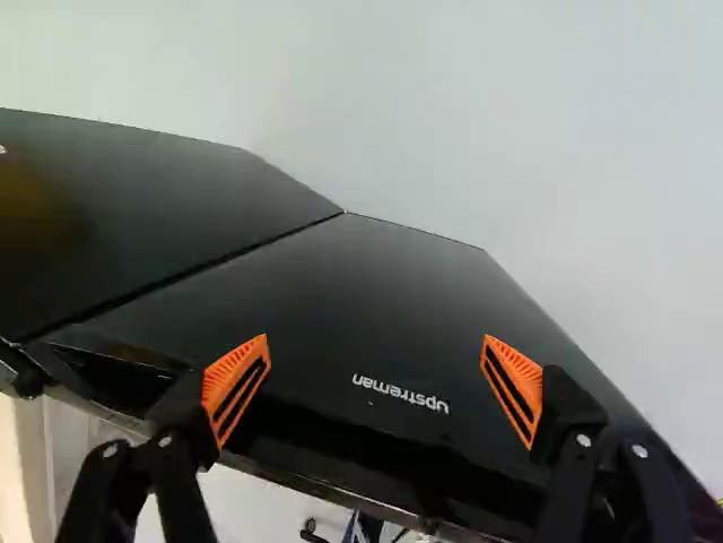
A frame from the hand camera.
Input: Which is at a greater distance from the camera, the surface at (275, 225) or the surface at (136, 296)?
Output: surface at (275, 225)
Input: Looking at this photo, what's the depth of the surface at (304, 200)? Give it in millimetres. Number only.
Output: 721
Input: Give me the range from the camera to the surface at (653, 178). Give it in millimetres. Number only.
Output: 733
